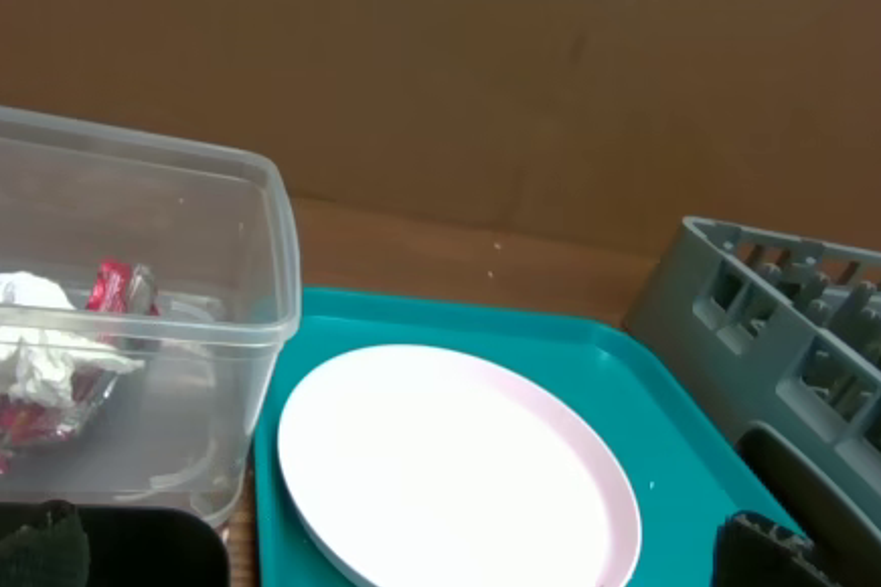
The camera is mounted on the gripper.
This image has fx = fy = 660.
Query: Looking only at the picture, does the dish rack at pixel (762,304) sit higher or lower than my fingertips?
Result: higher
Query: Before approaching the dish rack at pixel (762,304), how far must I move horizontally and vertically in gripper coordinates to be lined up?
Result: right by 24.6 cm / down by 12.4 cm
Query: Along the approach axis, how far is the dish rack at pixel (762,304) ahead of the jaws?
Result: approx. 33.2 cm
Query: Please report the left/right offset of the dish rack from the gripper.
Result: right by 24.6 cm
